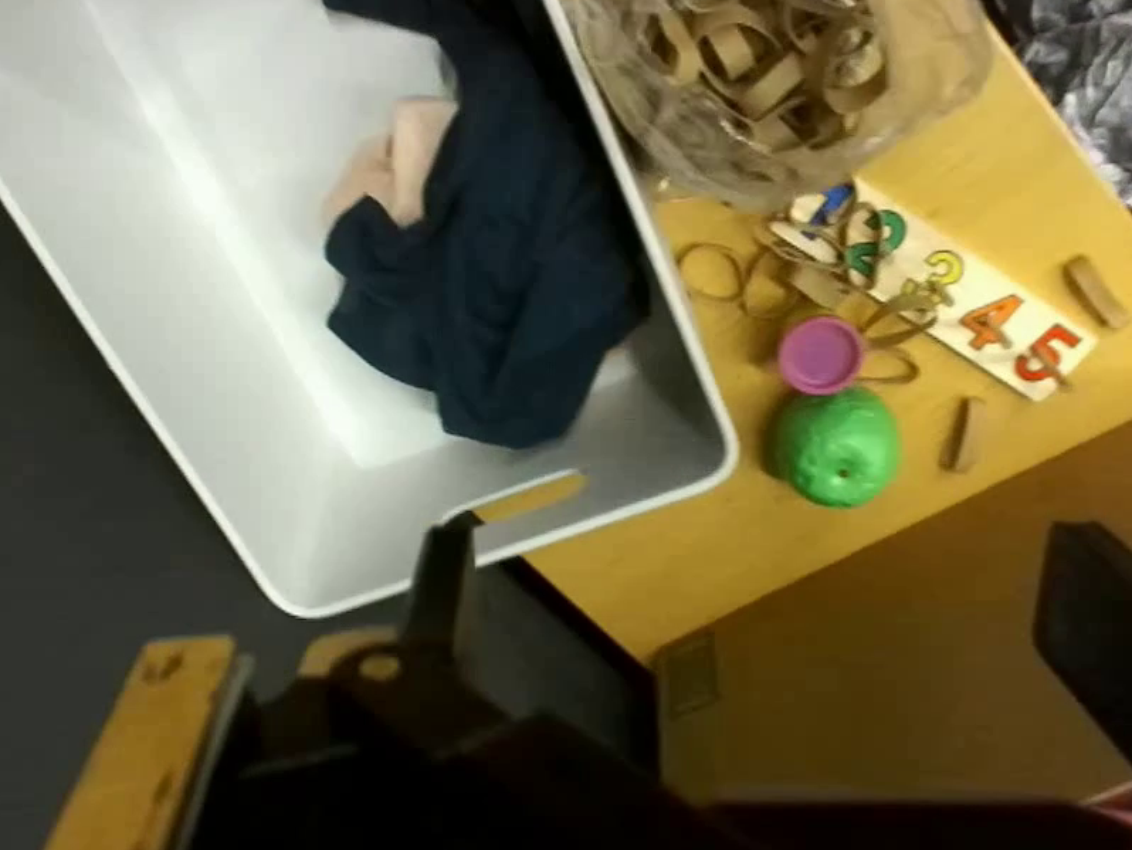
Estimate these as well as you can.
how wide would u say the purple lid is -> Roughly 5.2cm
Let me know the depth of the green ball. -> Roughly 64.1cm
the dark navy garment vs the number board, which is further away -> The number board
